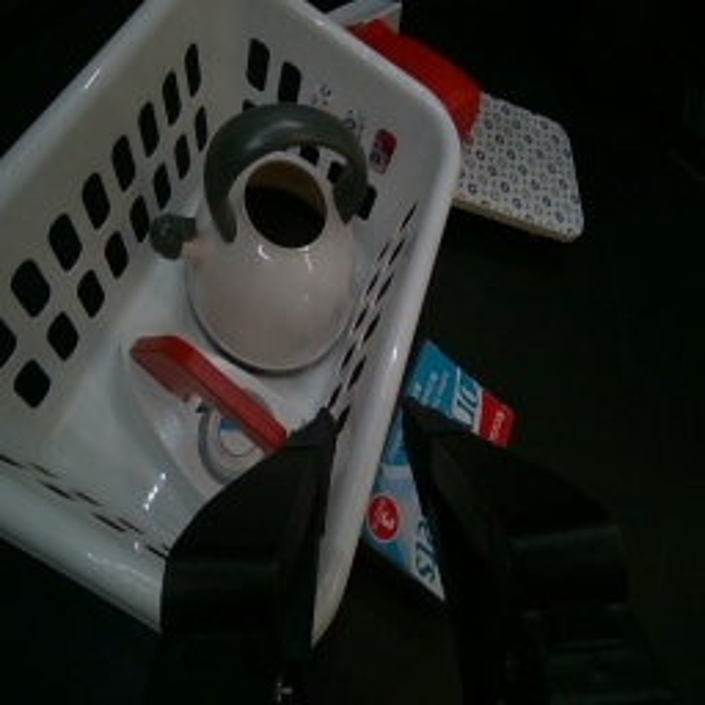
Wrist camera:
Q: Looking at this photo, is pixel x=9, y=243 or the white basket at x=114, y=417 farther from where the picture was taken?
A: white basket at x=114, y=417
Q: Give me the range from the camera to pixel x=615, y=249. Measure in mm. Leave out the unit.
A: 434
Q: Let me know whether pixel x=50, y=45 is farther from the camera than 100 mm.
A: yep
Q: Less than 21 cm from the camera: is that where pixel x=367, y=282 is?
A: nope
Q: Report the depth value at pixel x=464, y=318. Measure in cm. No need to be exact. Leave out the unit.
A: 36
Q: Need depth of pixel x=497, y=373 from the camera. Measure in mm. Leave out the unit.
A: 348
